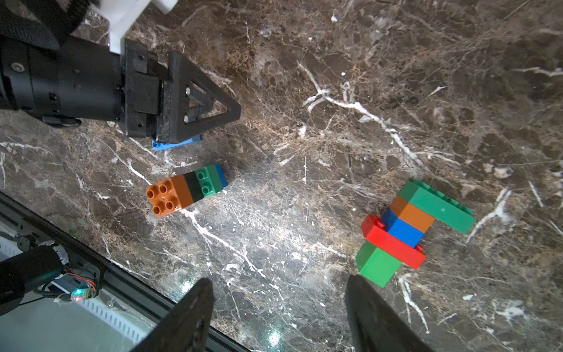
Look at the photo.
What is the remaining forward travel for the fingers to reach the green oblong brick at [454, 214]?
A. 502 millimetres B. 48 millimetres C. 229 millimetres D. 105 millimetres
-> D.
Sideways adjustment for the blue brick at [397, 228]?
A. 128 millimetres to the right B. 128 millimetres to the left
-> A.
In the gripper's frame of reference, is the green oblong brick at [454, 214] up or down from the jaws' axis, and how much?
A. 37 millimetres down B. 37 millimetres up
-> A.
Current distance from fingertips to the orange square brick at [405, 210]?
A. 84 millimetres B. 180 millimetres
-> B.
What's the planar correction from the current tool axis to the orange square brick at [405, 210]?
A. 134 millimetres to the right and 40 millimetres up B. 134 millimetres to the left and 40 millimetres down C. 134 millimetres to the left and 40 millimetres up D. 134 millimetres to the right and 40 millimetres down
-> D.
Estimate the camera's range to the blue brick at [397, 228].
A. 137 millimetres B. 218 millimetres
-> B.
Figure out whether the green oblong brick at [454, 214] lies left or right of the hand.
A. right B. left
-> A.
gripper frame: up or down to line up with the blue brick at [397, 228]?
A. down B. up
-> A.
